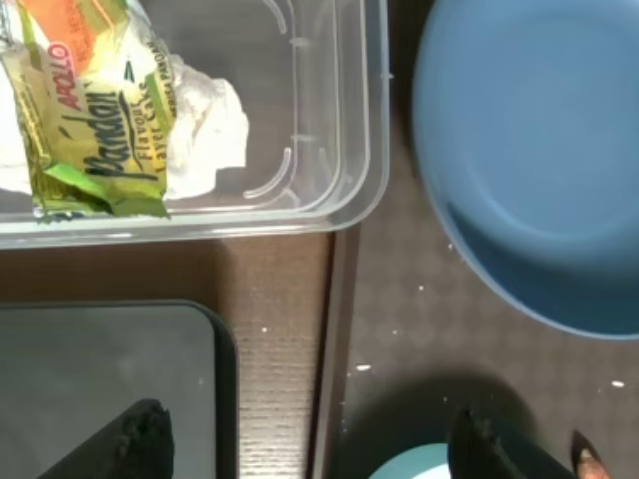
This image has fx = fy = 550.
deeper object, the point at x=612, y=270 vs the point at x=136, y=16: point at x=612, y=270
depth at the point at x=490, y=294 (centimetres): 29
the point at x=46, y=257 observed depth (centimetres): 26
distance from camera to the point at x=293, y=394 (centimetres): 28
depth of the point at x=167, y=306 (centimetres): 26
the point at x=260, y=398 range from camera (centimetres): 28
